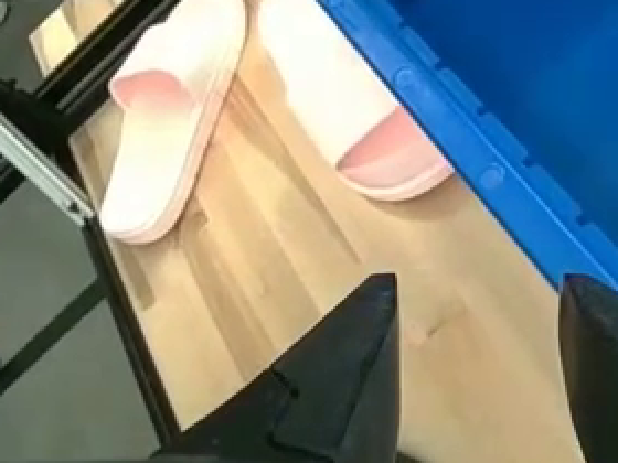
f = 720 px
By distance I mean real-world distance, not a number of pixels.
A straight line from pixel <533, 433> to pixel <146, 254> would be 36.9 cm long.
Pixel <533, 433> lies at roughly 41.8 cm from the camera.
The distance between the lens and pixel <455, 316> is 46.9 cm.
Looking through the camera, pixel <530, 281> is about 44.7 cm away.
For pixel <146, 254> versus pixel <517, 84>, closer to the camera is pixel <517, 84>.
Relative to the camera, pixel <32, 305> sits at a depth of 206.1 cm.
The estimated distance from pixel <32, 305> to pixel <517, 84> is 181.7 cm.
